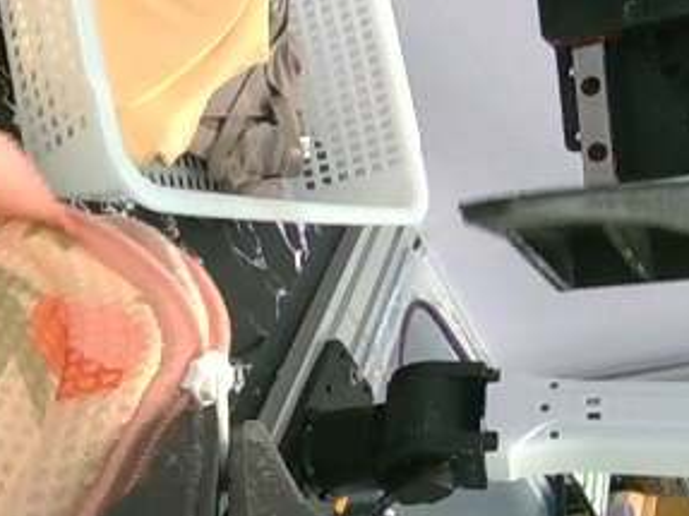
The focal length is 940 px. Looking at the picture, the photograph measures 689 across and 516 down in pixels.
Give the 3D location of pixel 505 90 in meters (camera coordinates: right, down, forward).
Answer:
(0.137, -0.144, 0.838)

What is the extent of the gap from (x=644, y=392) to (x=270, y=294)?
0.275 meters

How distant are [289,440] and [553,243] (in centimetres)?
45.0

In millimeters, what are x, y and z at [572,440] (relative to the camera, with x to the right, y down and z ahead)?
(139, 113, 588)

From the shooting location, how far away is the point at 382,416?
65.9cm

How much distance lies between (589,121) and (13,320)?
7.68 inches

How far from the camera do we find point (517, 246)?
248 millimetres

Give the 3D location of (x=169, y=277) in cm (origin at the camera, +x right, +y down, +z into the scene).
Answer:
(-3.1, 0.3, 16.4)

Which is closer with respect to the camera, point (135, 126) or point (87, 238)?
point (87, 238)

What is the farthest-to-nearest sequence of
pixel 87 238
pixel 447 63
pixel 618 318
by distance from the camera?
pixel 618 318
pixel 447 63
pixel 87 238

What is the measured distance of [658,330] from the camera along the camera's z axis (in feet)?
3.115

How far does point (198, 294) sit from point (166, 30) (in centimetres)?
42.0

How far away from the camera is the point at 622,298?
0.940m

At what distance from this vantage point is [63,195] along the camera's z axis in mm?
530

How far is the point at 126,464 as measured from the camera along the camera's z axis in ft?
0.452

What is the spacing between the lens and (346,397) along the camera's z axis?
2.455ft

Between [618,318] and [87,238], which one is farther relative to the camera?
[618,318]

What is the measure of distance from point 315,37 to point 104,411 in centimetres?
65.8

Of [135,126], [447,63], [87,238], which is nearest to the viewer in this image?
[87,238]

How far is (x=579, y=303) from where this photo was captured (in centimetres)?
95.9

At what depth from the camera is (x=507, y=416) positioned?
604mm

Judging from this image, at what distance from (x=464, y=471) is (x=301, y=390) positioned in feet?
0.509
